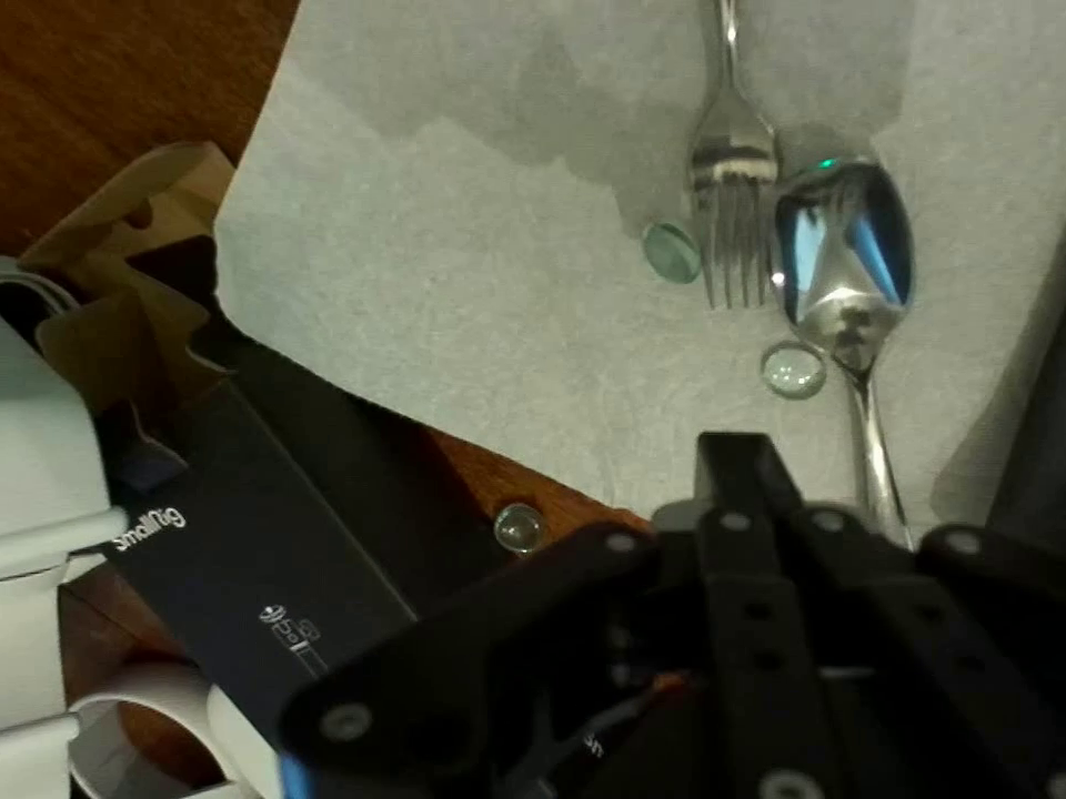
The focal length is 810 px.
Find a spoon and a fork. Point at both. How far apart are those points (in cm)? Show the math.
Spoon: at (840, 214), depth ≈ 21.1 cm
Fork: at (732, 159), depth ≈ 23.2 cm
Gap across the image ≈ 3.2 cm
Depth gap = 23.2 - 21.1 = 2.1 cm
Straight-line distance = √(gap across the image² + depth gap²) = √(3.2² + 2.1²) = 3.8 cm
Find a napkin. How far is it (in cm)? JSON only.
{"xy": [465, 159], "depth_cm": 25.2}
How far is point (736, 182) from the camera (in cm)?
23.4
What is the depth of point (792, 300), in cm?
22.9
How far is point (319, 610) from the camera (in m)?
0.246
